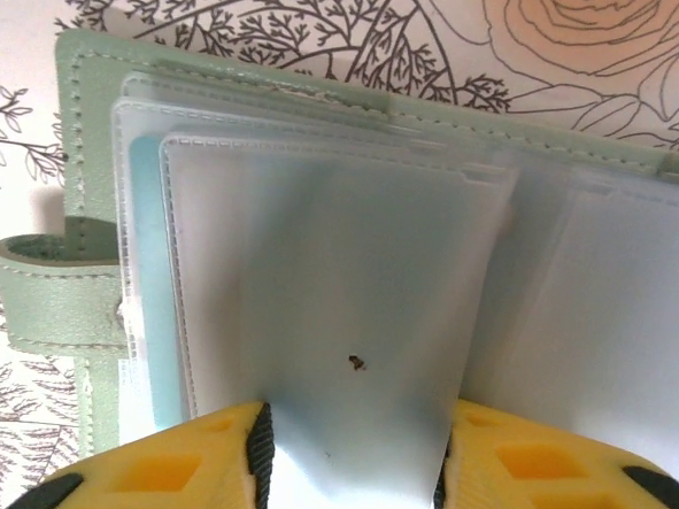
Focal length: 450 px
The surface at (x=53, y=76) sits 84mm from the camera.
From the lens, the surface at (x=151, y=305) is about 90mm away.
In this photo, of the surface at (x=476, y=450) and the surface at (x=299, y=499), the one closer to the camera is the surface at (x=476, y=450).
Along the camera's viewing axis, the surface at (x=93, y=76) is 81mm out.
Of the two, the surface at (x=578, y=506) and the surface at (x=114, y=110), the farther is the surface at (x=114, y=110).
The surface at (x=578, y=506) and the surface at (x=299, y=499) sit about 60mm from each other.
